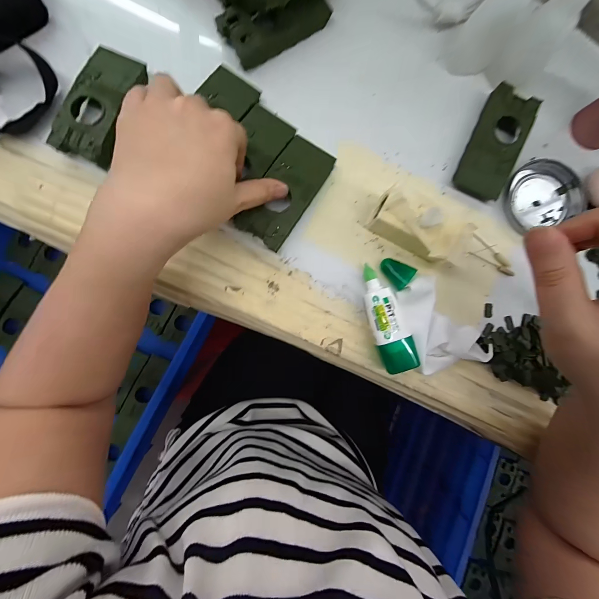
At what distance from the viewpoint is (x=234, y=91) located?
0.24 meters

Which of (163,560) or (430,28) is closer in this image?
(163,560)

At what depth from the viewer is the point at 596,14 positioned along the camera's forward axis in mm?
262

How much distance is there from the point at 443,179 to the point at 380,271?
11.7 cm

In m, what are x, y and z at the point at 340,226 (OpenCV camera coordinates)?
(0.041, -0.072, 0.257)

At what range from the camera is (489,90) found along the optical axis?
26.4cm

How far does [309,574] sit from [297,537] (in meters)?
0.02

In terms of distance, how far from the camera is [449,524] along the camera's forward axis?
1.784 feet

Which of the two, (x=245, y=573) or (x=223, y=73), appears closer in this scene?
(x=245, y=573)

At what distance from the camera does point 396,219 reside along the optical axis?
225mm

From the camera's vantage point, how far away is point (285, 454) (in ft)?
0.92

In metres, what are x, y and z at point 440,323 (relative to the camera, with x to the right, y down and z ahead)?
(0.128, 0.021, 0.237)

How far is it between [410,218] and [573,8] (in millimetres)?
198

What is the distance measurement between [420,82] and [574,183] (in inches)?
7.40

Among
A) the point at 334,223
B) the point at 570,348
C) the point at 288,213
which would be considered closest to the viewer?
the point at 570,348

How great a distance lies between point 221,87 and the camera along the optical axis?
238 mm

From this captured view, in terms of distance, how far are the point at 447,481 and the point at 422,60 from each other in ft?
2.53

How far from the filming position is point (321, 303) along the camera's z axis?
0.25m

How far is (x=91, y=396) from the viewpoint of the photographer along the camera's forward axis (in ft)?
0.70

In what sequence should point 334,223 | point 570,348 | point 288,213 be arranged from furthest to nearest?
point 334,223
point 288,213
point 570,348

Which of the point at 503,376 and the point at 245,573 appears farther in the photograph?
the point at 503,376

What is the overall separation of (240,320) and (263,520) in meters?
0.15

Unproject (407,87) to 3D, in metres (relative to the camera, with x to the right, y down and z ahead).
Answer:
(0.109, -0.214, 0.263)
